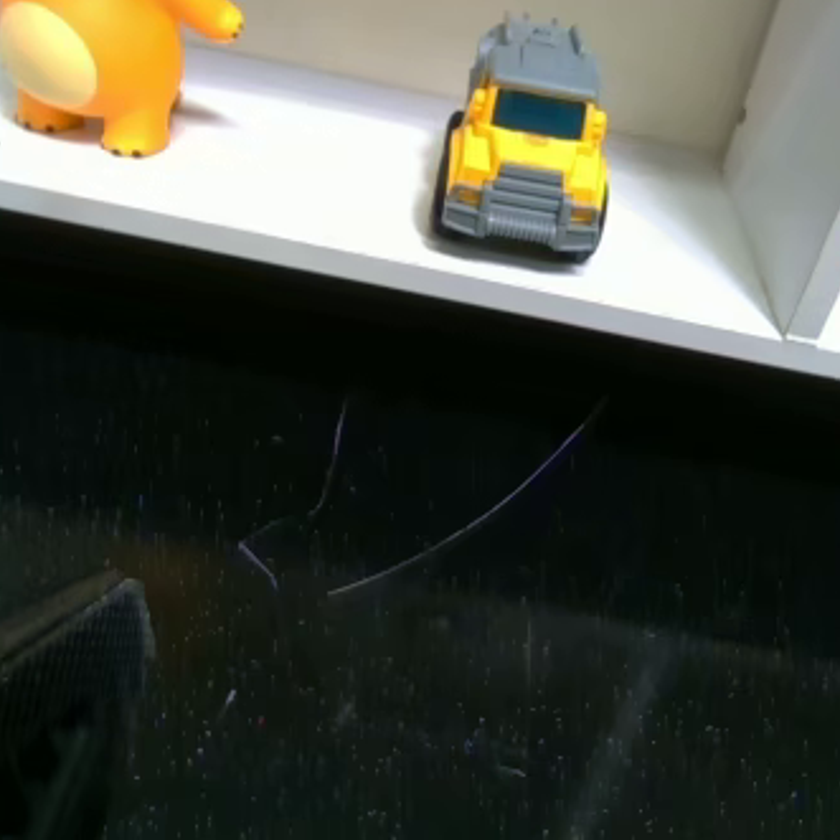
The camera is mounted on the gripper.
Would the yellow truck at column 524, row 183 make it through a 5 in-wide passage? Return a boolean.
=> true
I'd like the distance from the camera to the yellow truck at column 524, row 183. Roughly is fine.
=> 29 cm
